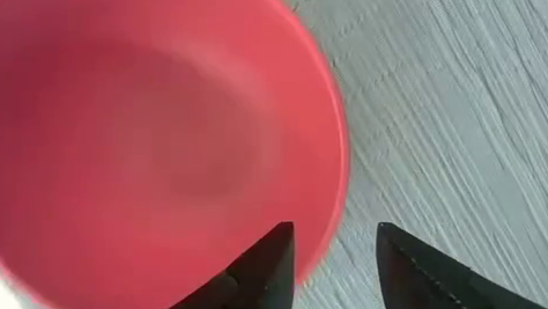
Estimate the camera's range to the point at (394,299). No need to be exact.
About 0.09 meters

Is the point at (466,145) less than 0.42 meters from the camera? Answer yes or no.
Yes

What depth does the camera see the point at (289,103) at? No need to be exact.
About 0.17 meters

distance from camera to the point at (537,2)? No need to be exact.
About 0.18 meters

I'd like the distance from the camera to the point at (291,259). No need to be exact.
About 0.09 meters

